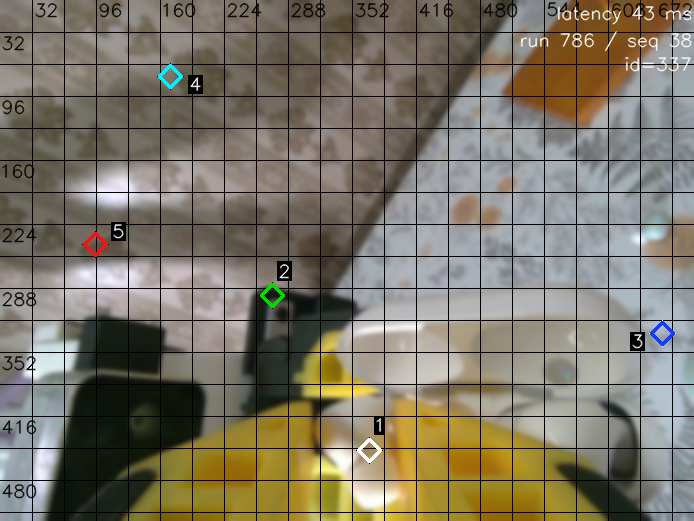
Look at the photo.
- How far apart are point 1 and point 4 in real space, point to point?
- 56.5 cm
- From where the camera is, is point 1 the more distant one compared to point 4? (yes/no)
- No
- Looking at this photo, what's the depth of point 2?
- 17.0 cm
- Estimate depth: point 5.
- 57.6 cm
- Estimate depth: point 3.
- 28.2 cm
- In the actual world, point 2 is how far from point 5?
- 51.7 cm
